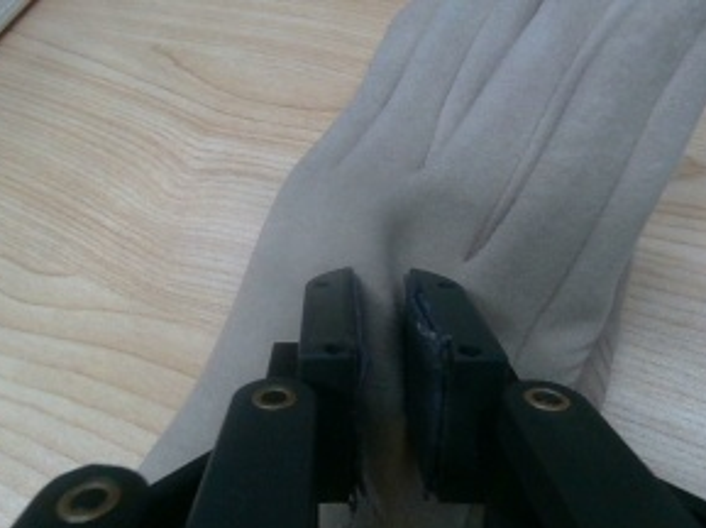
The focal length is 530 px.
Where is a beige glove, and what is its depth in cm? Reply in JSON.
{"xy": [487, 169], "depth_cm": 12.3}
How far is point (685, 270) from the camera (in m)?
0.131
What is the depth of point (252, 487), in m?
0.056
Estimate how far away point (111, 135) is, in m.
0.186
